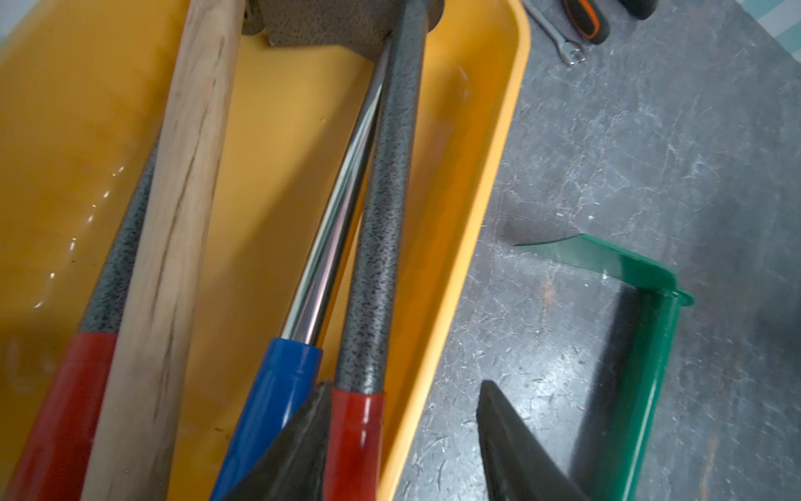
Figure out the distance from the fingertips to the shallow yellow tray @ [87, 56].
23.8 centimeters from the fingertips.
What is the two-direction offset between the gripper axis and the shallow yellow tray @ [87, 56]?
Go 17.6 centimeters left and 10.5 centimeters up.
